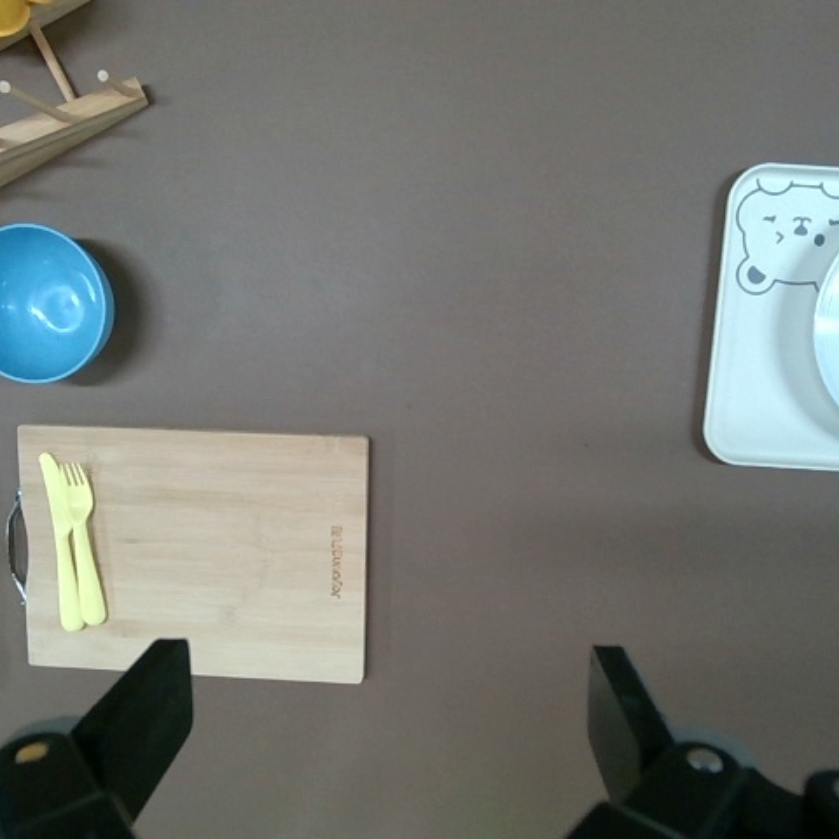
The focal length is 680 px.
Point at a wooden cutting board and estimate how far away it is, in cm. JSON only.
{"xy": [228, 533], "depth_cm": 63.6}
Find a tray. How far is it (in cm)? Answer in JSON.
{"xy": [771, 415], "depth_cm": 61.5}
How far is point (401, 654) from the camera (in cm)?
65.6
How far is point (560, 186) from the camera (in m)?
0.602
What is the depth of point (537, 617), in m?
0.648
